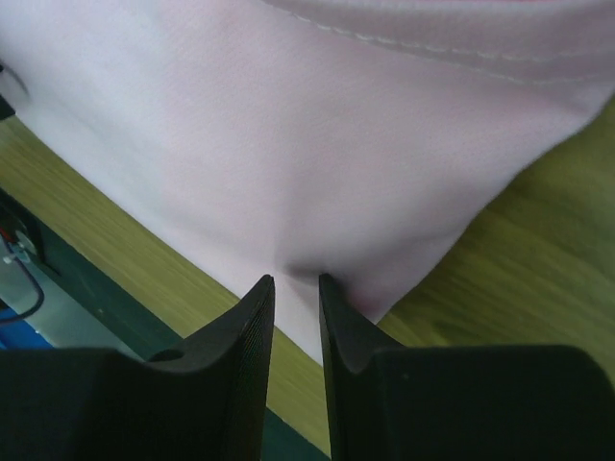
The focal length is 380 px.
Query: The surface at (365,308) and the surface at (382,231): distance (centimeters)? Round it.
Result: 4
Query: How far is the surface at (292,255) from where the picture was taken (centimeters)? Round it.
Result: 15
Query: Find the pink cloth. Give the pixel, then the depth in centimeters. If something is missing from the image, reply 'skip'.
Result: (316,124), 11 cm
